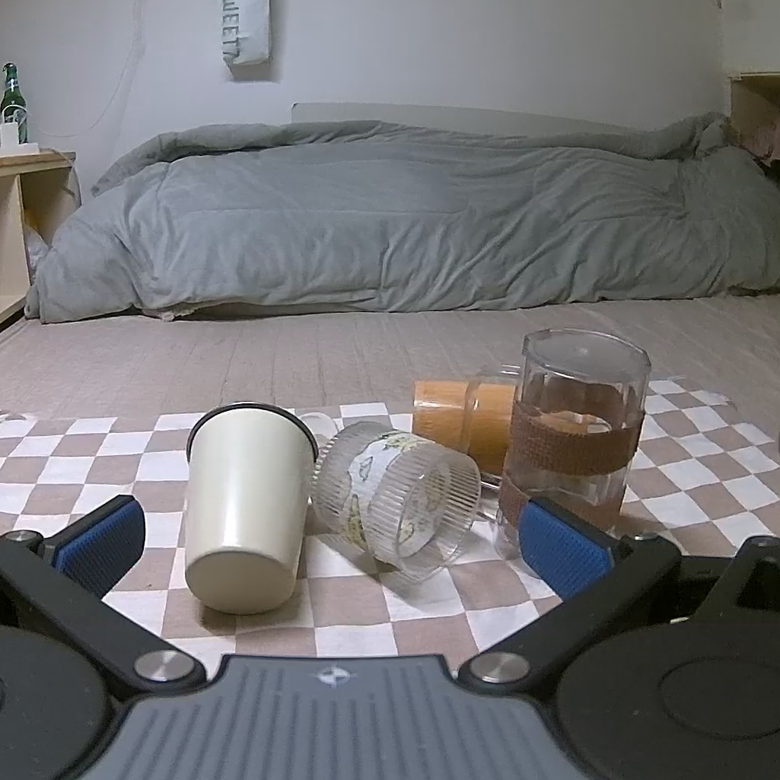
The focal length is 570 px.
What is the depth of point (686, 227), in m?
1.15
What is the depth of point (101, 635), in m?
0.07
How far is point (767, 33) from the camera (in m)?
1.11
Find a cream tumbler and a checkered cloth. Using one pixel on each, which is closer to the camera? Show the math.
Cream tumbler: pixel (250, 456), depth ~ 32.0 cm
Checkered cloth: pixel (711, 484), depth ~ 36.6 cm
Comparison: 32.0 < 36.6
Closer to the camera: cream tumbler
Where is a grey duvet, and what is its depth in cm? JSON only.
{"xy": [373, 216], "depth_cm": 107.8}
